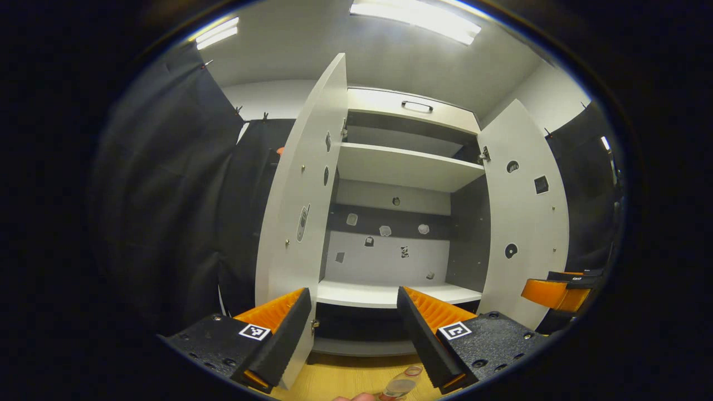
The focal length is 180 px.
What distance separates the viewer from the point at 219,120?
619 millimetres

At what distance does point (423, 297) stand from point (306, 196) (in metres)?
0.18

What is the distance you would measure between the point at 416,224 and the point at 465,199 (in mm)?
226

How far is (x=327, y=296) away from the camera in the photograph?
373 millimetres

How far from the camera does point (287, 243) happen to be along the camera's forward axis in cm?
17.0

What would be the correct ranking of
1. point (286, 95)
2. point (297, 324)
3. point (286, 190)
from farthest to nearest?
point (286, 95) > point (286, 190) > point (297, 324)

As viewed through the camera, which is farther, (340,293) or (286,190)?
(340,293)

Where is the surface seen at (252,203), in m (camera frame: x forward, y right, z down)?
(0.992, -0.647, 0.001)

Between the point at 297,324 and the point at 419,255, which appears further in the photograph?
the point at 419,255

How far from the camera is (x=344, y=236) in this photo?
0.65 meters

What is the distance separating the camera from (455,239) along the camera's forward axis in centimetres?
61.8

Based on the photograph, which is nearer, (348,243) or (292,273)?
(292,273)

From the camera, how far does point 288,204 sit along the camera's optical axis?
16.7 cm

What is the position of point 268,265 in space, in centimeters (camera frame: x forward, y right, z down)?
(13.1, -7.4, 6.0)

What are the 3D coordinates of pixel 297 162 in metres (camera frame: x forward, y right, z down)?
(0.177, -0.060, -0.048)

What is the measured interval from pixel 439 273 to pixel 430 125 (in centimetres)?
65.4

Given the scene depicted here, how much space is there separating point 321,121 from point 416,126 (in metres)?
0.47

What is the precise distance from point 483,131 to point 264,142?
1.30 m

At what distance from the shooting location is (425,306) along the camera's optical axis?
0.340 ft

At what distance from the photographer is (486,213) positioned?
1.497 ft

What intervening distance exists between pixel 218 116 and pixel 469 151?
46.24 inches

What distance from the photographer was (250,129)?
0.98 m

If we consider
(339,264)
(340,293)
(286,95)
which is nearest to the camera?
(340,293)
